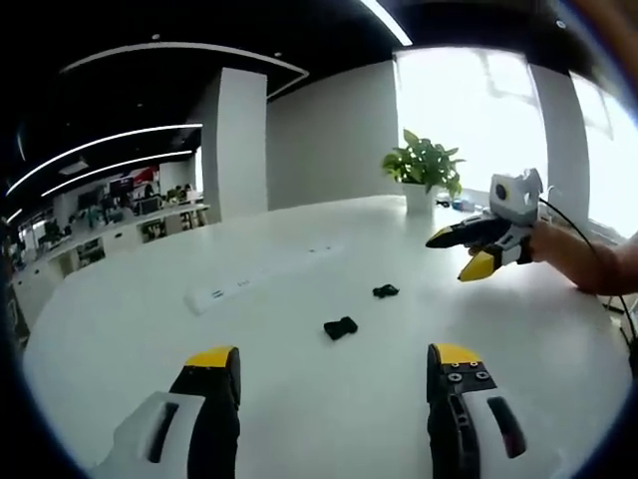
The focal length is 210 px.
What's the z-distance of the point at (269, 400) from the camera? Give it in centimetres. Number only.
12.0
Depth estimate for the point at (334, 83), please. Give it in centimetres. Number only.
222.9
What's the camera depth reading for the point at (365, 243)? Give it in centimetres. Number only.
45.1
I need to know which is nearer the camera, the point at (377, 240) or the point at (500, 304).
point at (500, 304)
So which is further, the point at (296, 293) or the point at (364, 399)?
point at (296, 293)
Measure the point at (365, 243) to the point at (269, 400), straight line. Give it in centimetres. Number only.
37.4
